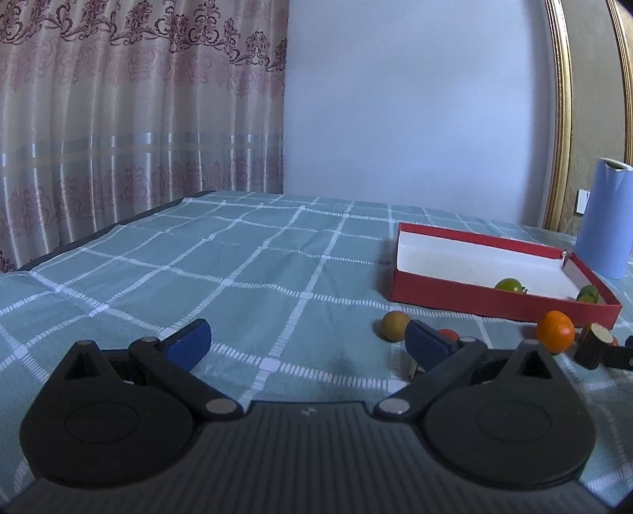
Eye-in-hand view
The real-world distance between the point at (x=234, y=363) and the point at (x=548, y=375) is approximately 188 millimetres.
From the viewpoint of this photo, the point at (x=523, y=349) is 74 millimetres away.
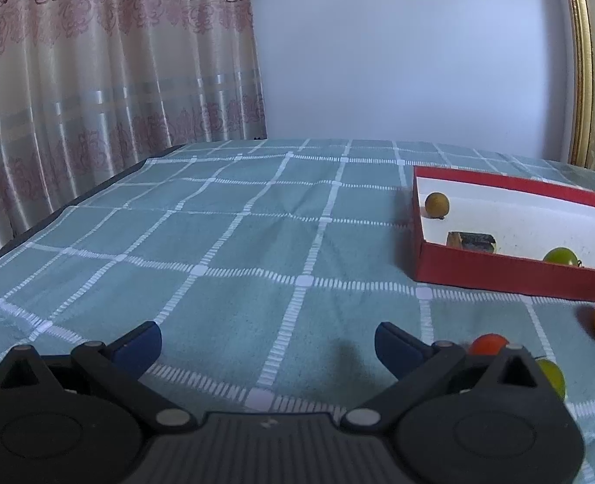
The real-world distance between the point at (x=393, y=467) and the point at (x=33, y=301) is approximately 300 millimetres.
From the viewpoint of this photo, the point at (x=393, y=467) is 46 millimetres away.
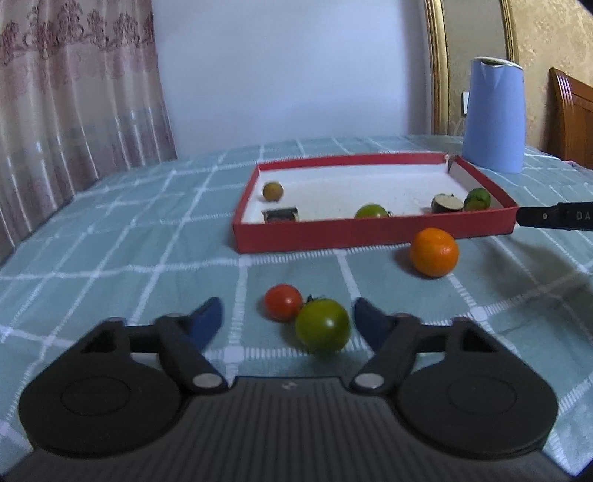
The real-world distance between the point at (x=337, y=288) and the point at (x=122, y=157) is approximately 1184 millimetres.
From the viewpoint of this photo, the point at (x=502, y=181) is 376 millimetres away.
